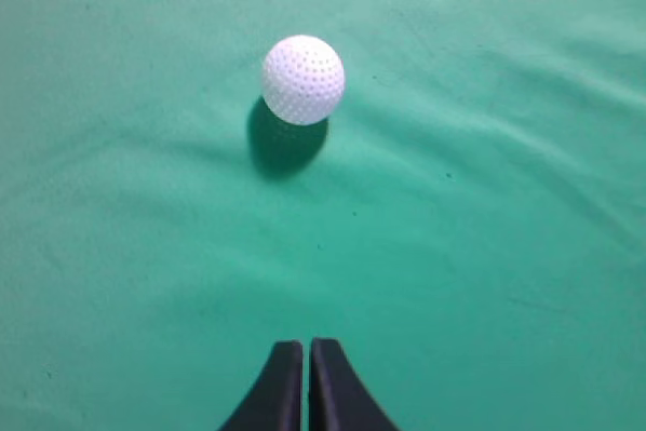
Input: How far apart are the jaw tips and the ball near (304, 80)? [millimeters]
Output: Approx. 156 millimetres
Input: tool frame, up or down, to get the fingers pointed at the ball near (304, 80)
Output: Up
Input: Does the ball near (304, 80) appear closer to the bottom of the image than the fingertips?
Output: No
